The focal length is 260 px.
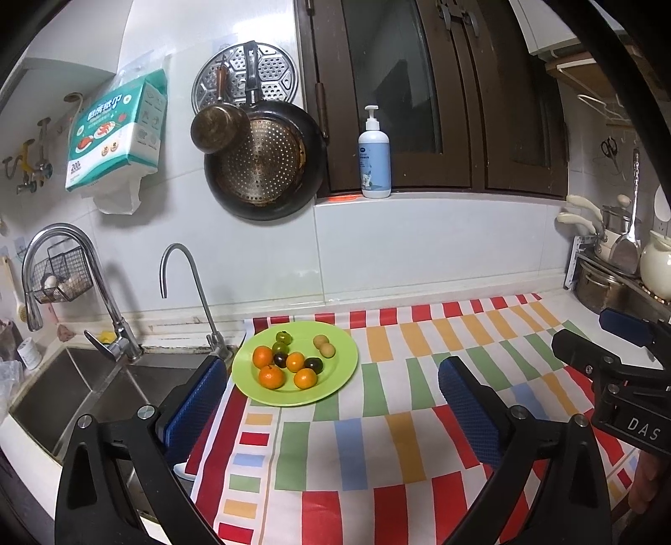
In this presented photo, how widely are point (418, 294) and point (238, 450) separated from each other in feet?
1.502

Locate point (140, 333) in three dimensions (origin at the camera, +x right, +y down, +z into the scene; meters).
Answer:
(-0.525, 0.134, 0.554)

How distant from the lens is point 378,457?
262mm

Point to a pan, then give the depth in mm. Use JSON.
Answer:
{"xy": [259, 167], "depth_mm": 393}

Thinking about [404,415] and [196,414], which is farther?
[404,415]

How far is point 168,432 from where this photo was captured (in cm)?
5.9

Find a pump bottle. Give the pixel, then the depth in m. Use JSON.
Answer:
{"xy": [374, 159], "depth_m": 0.440}

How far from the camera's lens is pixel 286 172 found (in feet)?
1.311

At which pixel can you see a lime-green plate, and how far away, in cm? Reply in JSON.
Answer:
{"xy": [340, 371], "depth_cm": 39.6}

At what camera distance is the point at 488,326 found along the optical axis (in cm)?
46.9

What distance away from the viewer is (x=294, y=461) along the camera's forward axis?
0.265 metres

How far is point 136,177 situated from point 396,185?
542 millimetres

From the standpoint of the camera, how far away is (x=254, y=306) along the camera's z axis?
551mm

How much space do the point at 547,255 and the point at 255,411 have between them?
785 mm

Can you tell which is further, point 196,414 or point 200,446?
point 200,446

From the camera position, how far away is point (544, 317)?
1.480 ft

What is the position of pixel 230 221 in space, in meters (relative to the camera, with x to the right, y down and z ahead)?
(-0.202, -0.126, 0.472)

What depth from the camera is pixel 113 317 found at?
0.438 m

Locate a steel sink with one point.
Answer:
(79, 390)

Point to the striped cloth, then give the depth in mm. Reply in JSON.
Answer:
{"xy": [398, 423], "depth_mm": 305}

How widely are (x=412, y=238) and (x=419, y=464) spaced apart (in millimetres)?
409

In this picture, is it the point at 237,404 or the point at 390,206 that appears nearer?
the point at 237,404

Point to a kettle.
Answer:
[657,267]
